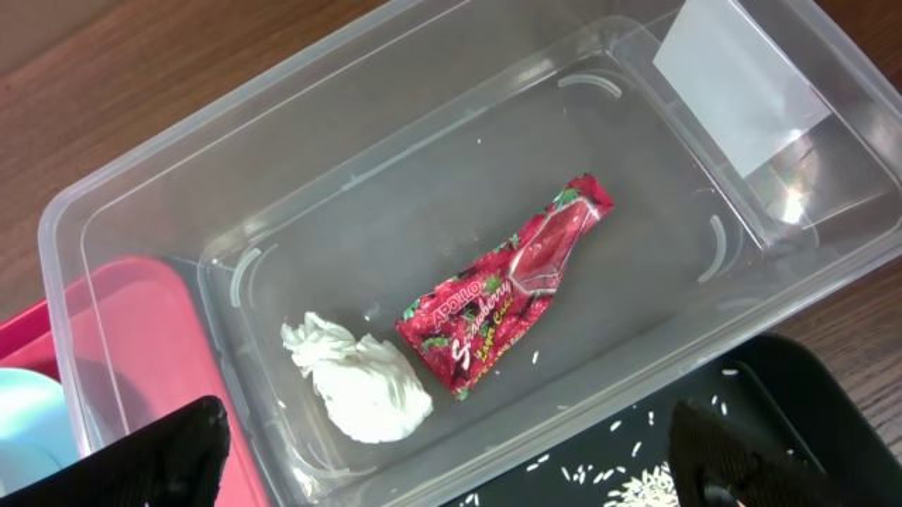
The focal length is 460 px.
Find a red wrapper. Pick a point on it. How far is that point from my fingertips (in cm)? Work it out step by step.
Where the fingertips would meet: pixel (445, 419), depth ~ 9.5 cm
Red wrapper: pixel (461, 324), depth ~ 24.7 cm
Forward = object depth - fingertip depth = 24.7 - 9.5 = 15.2 cm
Right of the fingertips ~ 0.8 cm
Down from the fingertips ~ 0.4 cm
Total distance = sqrt(forward**2 + right**2 + down**2) = sqrt(15.2**2 + 0.8**2 + 0.4**2) = 15.2 cm
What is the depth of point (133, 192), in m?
0.212
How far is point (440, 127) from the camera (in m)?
0.287
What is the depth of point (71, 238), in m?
0.200
